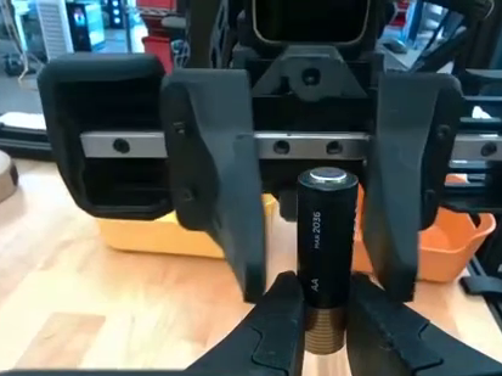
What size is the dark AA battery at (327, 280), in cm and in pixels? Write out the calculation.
Physical span ≈ 5.1 cm
Opposite edges: (327, 167), (327, 354)
Span in pixels = 354 - 167 = 187 px
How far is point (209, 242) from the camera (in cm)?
41.1
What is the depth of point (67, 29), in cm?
278.6
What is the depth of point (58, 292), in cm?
36.9
